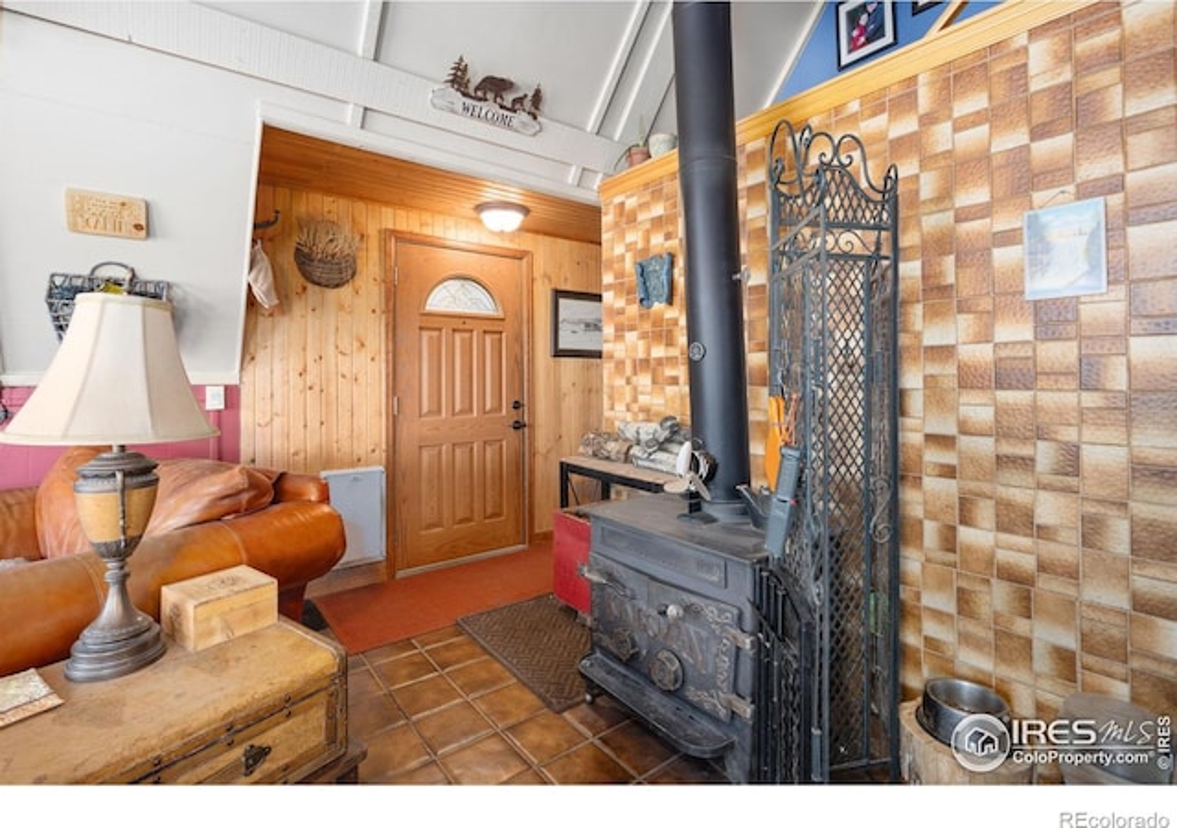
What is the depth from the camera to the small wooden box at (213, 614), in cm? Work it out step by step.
Edges: (160, 623), (278, 590)
Real span across the view ~ 29.6 cm
Apparent span = sqrt((278 - 160)**2 + (623 - 590)**2) = 123 px
Focal length ~ 570 px
Distance from the camera = focal length * real span / apparent span = 570 * 29.6 / 123 = 137.2 cm
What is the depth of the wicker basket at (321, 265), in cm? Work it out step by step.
Edges: (294, 260), (357, 271)
Real span across the view ~ 35.2 cm
Apparent span = sqrt((357 - 294)**2 + (271 - 260)**2) = 64 px
Distance from the camera = focal length * real span / apparent span = 570 * 35.2 / 64 = 313.5 cm
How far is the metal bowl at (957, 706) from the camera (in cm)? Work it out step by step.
Edges: (917, 711), (1009, 711)
Real span across the view ~ 24.9 cm
Apparent span = 1009 - 917 = 92 px
Distance from the camera = focal length * real span / apparent span = 570 * 24.9 / 92 = 154.3 cm
